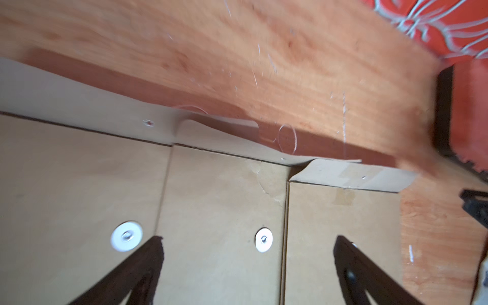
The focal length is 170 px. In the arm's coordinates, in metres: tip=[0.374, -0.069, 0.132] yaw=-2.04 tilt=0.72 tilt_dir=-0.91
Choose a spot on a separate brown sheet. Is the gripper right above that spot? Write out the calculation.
Separate brown sheet: pixel (226, 193)
Going straight down, the gripper lands at: (214, 211)
Error right in the image ≈ 0.014 m
Error up in the image ≈ 0.018 m
Image right, in the arm's axes = (cos(yaw), sin(yaw)) = (cos(-2.04), sin(-2.04)) = (-0.452, -0.892)
Image up, in the arm's axes = (-sin(yaw), cos(yaw)) = (0.892, -0.452)
Move = error right × image right + error up × image up = 0.014 × (-0.452, -0.892) + 0.018 × (0.892, -0.452) = (0.010, -0.021) m
Goal = tip + move = (0.374, -0.069) + (0.010, -0.021) = (0.384, -0.090) m
Length of the move = √(0.010² + (-0.021)²) = 0.023 m
Lined up (within 0.02 m)? 0.023 ≥ 0.02, so no
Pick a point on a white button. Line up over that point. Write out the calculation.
White button: pixel (263, 235)
Going straight down, the gripper lands at: (214, 211)
Error right in the image ≈ 0.061 m
Error up in the image ≈ -0.031 m
Image right, in the arm's axes = (cos(yaw), sin(yaw)) = (cos(-2.04), sin(-2.04)) = (-0.452, -0.892)
Image up, in the arm's axes = (-sin(yaw), cos(yaw)) = (0.892, -0.452)
Move = error right × image right + error up × image up = 0.061 × (-0.452, -0.892) + (-0.031) × (0.892, -0.452) = (-0.055, -0.040) m
Goal = tip + move = (0.374, -0.069) + (-0.055, -0.040) = (0.319, -0.109) m
Length of the move = √((-0.055)² + (-0.040)²) = 0.068 m
Lined up before the move (within 0.02 m)? 0.068 ≥ 0.02, so no
